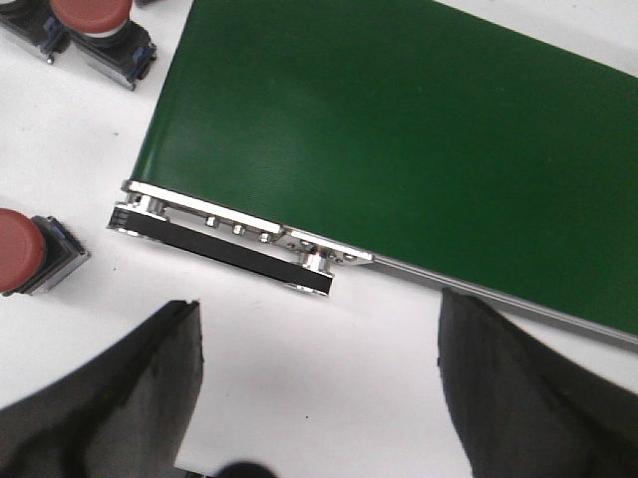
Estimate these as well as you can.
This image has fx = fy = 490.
**camera to the spot at pixel x=50, y=179 distance pls
Answer in inches.**
11.9 in.

**what's the real distance the spot at pixel x=176, y=119 to the spot at pixel x=370, y=361
Answer in inches.**
7.6 in.

**What's the length of the vector from the spot at pixel x=264, y=433 to the spot at pixel x=554, y=335, in inches?**
8.3 in.

**What is the distance between the camera and the spot at pixel x=176, y=119, in inches?**
9.8 in.

**Tell me the distance from the camera to the spot at pixel x=49, y=129. Answer in inches.**
12.1 in.

**Now find how far the spot at pixel x=49, y=129 is from the spot at pixel x=50, y=179. Answer in inches.**
1.2 in.

**Give the depth of the spot at pixel x=264, y=433 relative to the camera. Answer in inches.**
12.1 in.

